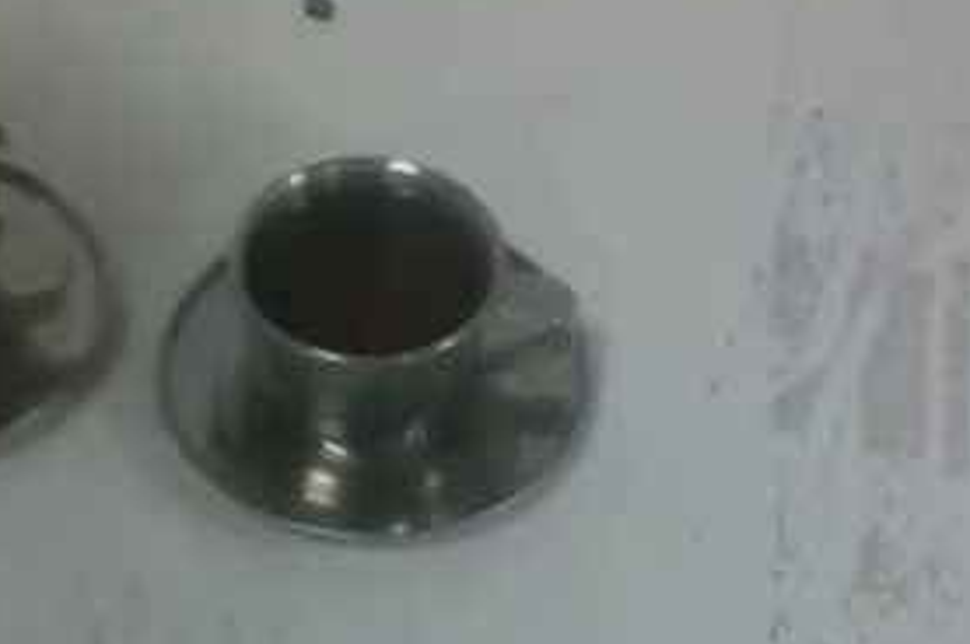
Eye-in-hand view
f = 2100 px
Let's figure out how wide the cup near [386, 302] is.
Approx. 0.064 meters

